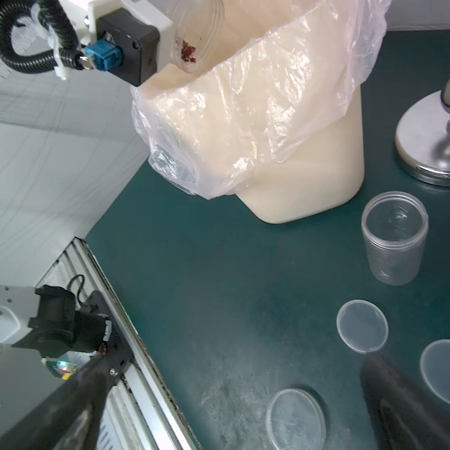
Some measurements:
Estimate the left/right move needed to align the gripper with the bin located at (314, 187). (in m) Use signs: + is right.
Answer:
0.104
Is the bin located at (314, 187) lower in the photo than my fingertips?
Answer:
no
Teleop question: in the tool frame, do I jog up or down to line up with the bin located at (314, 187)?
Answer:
down
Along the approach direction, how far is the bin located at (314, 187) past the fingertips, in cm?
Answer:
26.0
